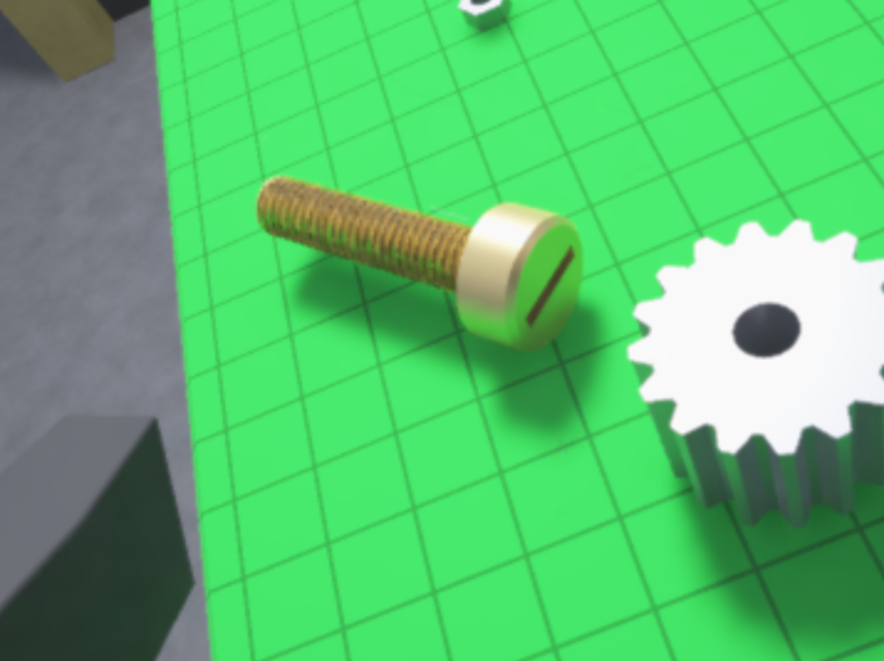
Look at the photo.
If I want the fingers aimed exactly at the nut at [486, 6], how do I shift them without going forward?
0.7 inches left and 0.9 inches up
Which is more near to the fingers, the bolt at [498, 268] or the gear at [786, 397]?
The gear
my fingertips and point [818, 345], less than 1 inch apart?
No
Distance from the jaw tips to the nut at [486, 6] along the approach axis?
5.9 inches
